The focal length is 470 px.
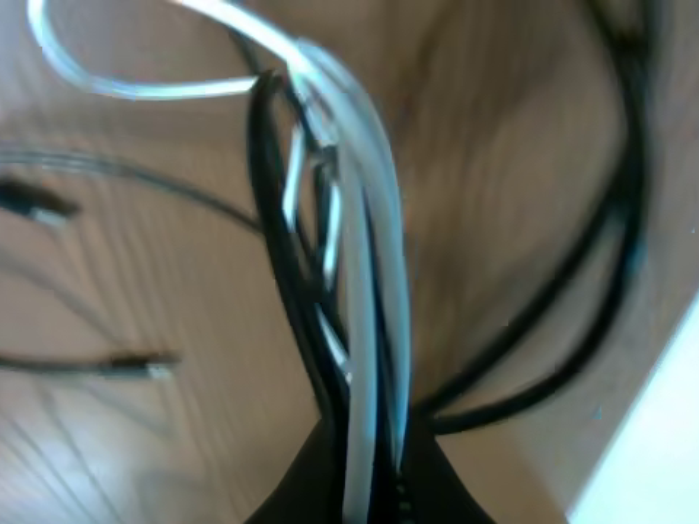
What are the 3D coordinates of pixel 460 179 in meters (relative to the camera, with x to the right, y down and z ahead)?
(0.070, -0.051, 0.293)

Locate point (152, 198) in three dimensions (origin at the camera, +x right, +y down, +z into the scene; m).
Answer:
(-0.100, -0.032, 0.245)

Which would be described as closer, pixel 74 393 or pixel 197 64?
pixel 197 64

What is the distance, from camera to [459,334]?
39.3 centimetres

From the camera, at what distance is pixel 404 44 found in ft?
0.760

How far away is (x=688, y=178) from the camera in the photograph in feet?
1.167

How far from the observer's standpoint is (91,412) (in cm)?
32.6

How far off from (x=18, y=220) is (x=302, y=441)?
0.288 meters

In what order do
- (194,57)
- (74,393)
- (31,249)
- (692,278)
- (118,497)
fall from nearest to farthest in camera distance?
(194,57), (31,249), (74,393), (118,497), (692,278)

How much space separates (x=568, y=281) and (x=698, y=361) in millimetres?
242

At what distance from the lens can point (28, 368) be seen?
11.37 inches

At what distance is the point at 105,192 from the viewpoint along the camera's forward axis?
237mm

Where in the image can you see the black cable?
(278, 248)

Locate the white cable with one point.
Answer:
[389, 235]

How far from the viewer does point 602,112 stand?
292mm

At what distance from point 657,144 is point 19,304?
1.362 feet

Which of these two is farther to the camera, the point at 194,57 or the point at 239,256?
the point at 239,256

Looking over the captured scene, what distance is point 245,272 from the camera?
29.1 centimetres

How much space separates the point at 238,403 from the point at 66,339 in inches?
5.15
